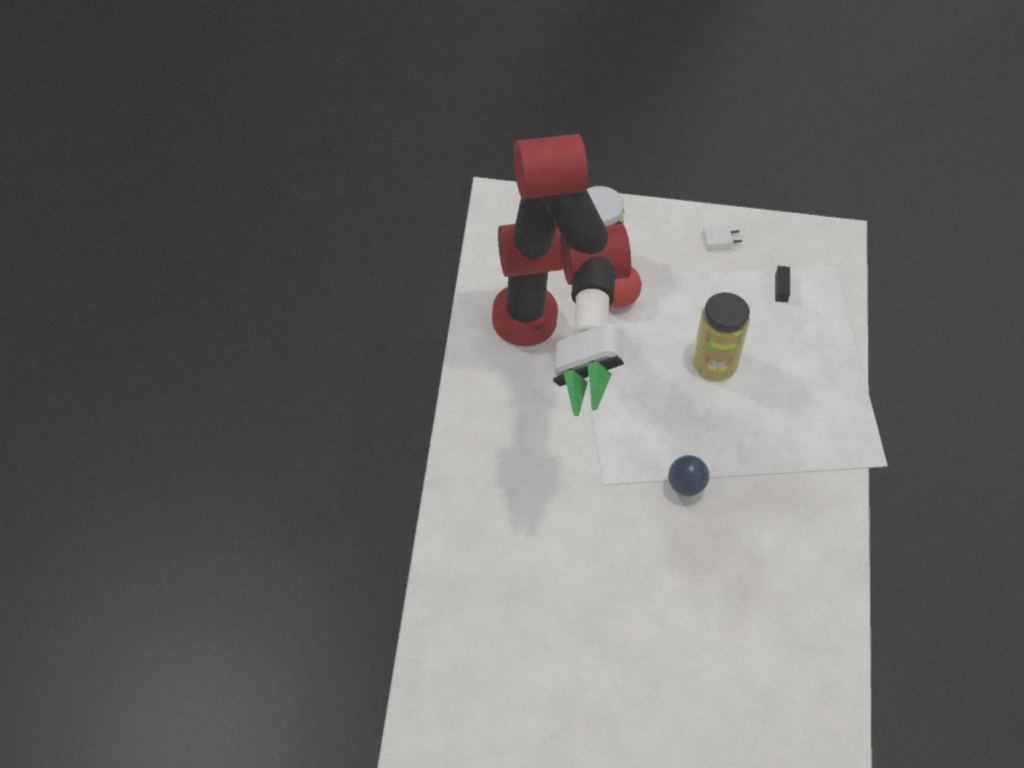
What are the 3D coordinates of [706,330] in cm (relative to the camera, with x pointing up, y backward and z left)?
(7.5, -242.7, -27.1)

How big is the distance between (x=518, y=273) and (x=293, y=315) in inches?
41.05

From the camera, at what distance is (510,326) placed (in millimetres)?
2508

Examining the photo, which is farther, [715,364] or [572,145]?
[715,364]

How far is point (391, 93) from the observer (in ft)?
12.122

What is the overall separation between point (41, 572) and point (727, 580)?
1.301 metres

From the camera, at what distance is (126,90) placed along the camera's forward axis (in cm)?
366.7

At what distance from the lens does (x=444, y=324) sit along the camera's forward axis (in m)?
3.356

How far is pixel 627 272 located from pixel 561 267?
0.512 feet

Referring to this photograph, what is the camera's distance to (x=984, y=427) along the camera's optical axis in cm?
327.4

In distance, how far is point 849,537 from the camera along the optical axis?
2374mm

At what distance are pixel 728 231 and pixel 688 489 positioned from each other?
1.581 feet

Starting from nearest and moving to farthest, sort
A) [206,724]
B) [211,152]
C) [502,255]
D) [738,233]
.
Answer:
1. [502,255]
2. [738,233]
3. [206,724]
4. [211,152]

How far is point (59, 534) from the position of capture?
3060mm

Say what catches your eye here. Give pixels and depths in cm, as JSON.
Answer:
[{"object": "jar", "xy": [721, 336], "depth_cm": 241.7}, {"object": "plug", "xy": [719, 237], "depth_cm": 264.2}]

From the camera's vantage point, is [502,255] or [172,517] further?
[172,517]

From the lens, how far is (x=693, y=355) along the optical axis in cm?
250.5

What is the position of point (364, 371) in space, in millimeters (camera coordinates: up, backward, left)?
(24, -3285, 278)
